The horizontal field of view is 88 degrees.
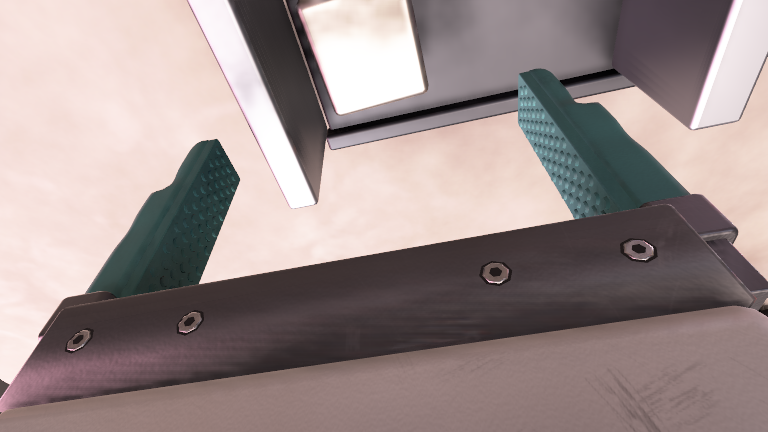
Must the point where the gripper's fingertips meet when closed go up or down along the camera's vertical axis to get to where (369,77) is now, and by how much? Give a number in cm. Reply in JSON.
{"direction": "up", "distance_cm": 2.1}

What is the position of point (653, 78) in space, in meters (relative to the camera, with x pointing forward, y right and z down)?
(0.153, 0.104, -0.053)

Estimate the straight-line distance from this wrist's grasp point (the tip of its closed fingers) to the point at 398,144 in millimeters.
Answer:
84

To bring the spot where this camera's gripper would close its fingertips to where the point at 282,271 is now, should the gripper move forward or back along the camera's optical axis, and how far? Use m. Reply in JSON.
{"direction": "back", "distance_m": 0.079}

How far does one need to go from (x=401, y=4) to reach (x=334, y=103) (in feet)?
0.146

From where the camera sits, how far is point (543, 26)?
0.557ft

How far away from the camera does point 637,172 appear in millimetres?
87

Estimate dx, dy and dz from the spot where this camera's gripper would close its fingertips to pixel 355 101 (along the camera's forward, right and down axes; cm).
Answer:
(1.0, -0.5, -1.4)

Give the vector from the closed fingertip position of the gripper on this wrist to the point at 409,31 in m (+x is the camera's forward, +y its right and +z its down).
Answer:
(-0.007, 0.015, -0.034)

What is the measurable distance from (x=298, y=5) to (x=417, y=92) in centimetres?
5.3

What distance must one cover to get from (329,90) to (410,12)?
4.1 centimetres

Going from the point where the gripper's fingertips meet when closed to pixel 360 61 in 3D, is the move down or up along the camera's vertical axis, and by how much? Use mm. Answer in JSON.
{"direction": "up", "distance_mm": 26}

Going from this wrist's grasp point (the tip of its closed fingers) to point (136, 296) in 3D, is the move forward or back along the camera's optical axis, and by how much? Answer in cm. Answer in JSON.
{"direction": "back", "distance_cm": 7.5}

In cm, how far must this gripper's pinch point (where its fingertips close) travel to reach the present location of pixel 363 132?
4.5

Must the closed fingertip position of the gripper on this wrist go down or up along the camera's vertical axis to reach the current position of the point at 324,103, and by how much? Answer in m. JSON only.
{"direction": "up", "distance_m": 0.021}

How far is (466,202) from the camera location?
26.3cm

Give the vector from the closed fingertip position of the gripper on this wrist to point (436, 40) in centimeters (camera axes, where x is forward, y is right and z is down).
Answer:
(2.2, 2.9, -4.4)

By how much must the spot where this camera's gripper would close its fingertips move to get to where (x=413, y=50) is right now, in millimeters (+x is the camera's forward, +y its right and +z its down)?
(-3, 17, -29)

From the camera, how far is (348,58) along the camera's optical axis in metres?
0.147

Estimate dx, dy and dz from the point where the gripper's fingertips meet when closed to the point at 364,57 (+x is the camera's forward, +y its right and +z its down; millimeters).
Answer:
(-2, -1, -27)
